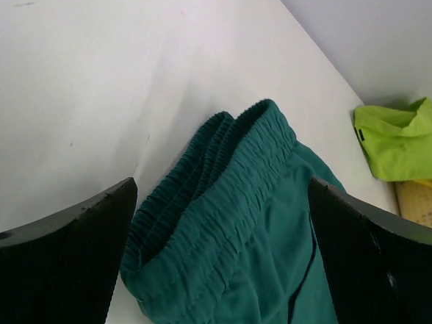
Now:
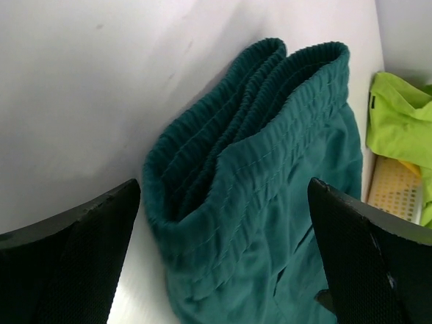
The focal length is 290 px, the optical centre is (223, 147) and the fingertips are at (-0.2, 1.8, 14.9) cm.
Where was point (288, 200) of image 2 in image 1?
[267, 240]
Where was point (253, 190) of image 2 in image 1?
[224, 237]
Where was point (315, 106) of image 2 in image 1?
[264, 152]
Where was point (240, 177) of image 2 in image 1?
[207, 227]
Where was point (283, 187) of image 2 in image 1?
[257, 229]
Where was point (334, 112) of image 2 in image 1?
[287, 152]
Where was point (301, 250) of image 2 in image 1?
[307, 290]
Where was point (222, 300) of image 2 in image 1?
out of view
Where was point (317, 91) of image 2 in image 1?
[260, 140]
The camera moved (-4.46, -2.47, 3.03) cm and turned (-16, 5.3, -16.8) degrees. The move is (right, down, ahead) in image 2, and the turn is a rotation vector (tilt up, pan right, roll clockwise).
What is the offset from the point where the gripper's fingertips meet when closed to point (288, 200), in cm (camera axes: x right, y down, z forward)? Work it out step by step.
In image 1: (267, 240)
Lens distortion: small
Without the rotation = (267, 240) rotated by (16, -5.3, 16.8) degrees = (223, 161)
Parallax in x = 223 - 288 = -65 px
Pixels from centre = 223 - 223 = 0 px
Depth = (focal length · move right - pixels from centre · move ahead) / parallax = (290 · (-4.46) - 0 · 3.03) / (-65) = (-1293.4 - 0) / (-65) = -1293.4 / (-65) = 19.9 cm
Right of the camera = (x - centre x) · depth / focal length = (288 - 223) · 19.9 / 290 = 4.5 cm
Down from the camera = (y - centre y) · depth / focal length = (200 - 147) · 19.9 / 290 = 3.6 cm
Offset = (right, down, depth) - fingertips = (4.5, 3.6, 19.9) - (-0.2, 1.8, 14.9) = (4.7, 1.8, 5.0) cm
Would closing now pinch that exact spot? no
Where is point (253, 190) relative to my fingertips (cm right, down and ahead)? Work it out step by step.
In image 1: (224, 237)
Lens distortion: small
Without the rotation = (224, 237) rotated by (16, -5.3, 16.8) degrees = (184, 147)
Parallax in x = 184 - 253 = -69 px
Pixels from centre = 184 - 223 = -39 px
Depth = (focal length · move right - pixels from centre · move ahead) / parallax = (290 · (-4.46) - (-39) · 3.03) / (-69) = (-1293.4 - (-118.17)) / (-69) = -1175.23 / (-69) = 17.0 cm
Right of the camera = (x - centre x) · depth / focal length = (253 - 223) · 17.0 / 290 = 1.8 cm
Down from the camera = (y - centre y) · depth / focal length = (190 - 147) · 17.0 / 290 = 2.5 cm
Offset = (right, down, depth) - fingertips = (1.8, 2.5, 17.0) - (-0.2, 1.8, 14.9) = (2.0, 0.7, 2.1) cm
Would closing now pinch that exact spot? no
